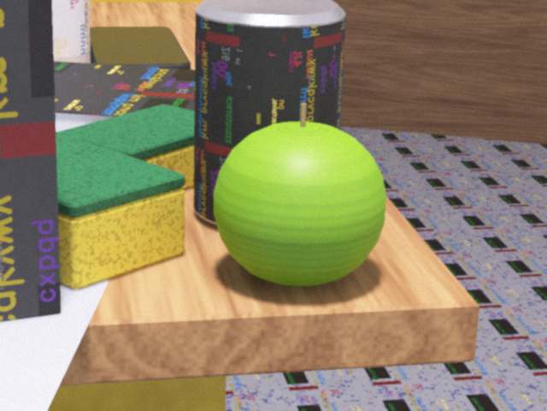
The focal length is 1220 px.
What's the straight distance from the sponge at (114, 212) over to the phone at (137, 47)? 0.466 metres
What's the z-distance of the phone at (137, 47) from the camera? 0.983 metres
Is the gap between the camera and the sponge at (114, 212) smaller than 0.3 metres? no
